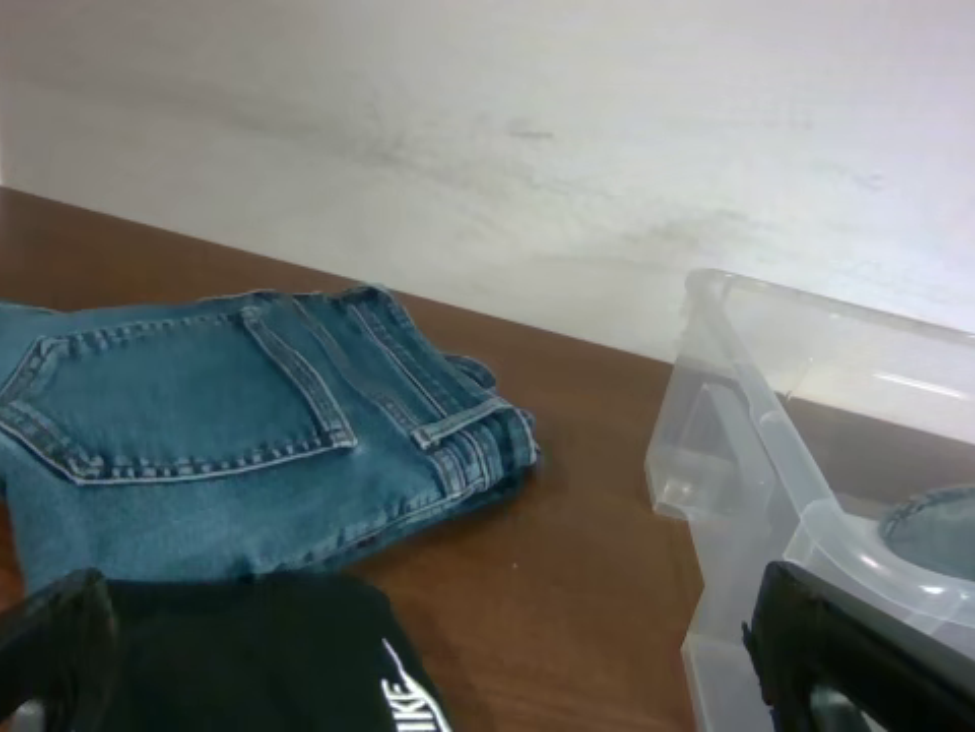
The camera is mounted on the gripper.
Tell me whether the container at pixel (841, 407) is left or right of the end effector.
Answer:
right
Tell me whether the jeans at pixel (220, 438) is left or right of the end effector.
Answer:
left
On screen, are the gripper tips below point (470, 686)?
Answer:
Nope.
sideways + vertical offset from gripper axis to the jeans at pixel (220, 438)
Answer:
0.104 meters left; 0.094 meters down.
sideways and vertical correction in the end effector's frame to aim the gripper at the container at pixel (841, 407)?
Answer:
0.263 meters right; 0.141 meters down.
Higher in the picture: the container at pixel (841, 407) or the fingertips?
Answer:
The container at pixel (841, 407).
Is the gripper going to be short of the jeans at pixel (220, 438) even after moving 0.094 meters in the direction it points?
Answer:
Yep.
